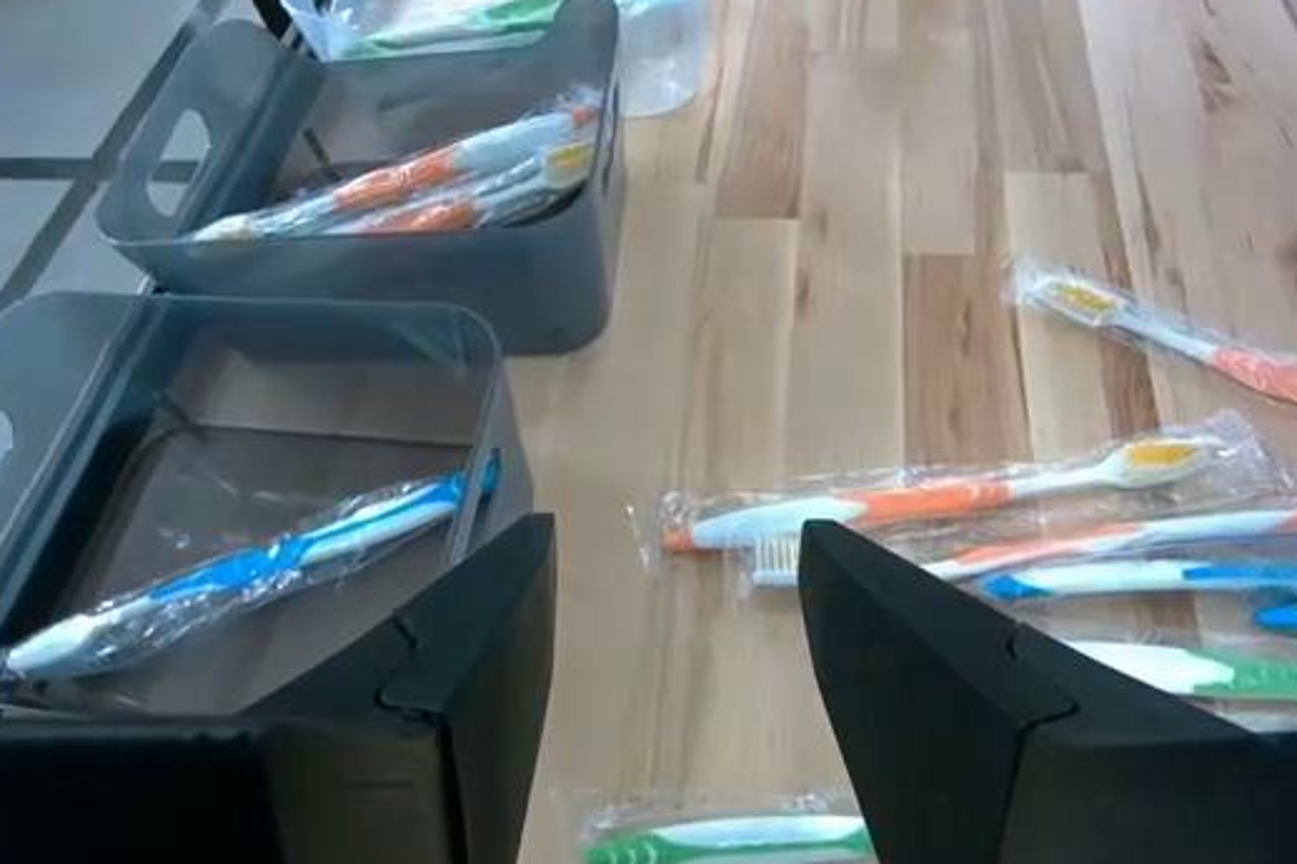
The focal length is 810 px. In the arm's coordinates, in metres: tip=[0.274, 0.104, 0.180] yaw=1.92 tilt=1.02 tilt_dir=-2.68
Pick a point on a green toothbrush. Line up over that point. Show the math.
Green toothbrush: at (1195, 672)
Going straight down, the gripper lands at: (757, 827)
Gap right in the image ≈ 0.134 m
Gap up in the image ≈ 0.037 m
Image right, in the arm's axes = (cos(yaw), sin(yaw)) = (cos(1.92), sin(1.92)) = (-0.342, 0.940)
Image up, in the arm's axes = (-sin(yaw), cos(yaw)) = (-0.940, -0.342)
Move = gap right × image right + gap up × image up = 0.134 × (-0.342, 0.940) + 0.037 × (-0.940, -0.342) = (-0.081, 0.113) m
New position = tip + move = (0.274, 0.104) + (-0.081, 0.113) = (0.193, 0.217) m
Distance to move = √((-0.081)² + 0.113²) = 0.139 m
Lined up before the move (within 0.02 m)? 0.139 ≥ 0.02, so no
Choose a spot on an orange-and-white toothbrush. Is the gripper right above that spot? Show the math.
Orange-and-white toothbrush: at (1082, 301)
Going straight down, the gripper lands at: (757, 827)
Gap right in the image ≈ 0.147 m
Gap up in the image ≈ 0.183 m
Image right, in the arm's axes = (cos(yaw), sin(yaw)) = (cos(1.92), sin(1.92)) = (-0.342, 0.940)
Image up, in the arm's axes = (-sin(yaw), cos(yaw)) = (-0.940, -0.342)
Move = gap right × image right + gap up × image up = 0.147 × (-0.342, 0.940) + 0.183 × (-0.940, -0.342) = (-0.222, 0.076) m
New position = tip + move = (0.274, 0.104) + (-0.222, 0.076) = (0.052, 0.180) m
Distance to move = √((-0.222)² + 0.076²) = 0.235 m
Lined up (within 0.02 m)? 0.235 ≥ 0.02, so no
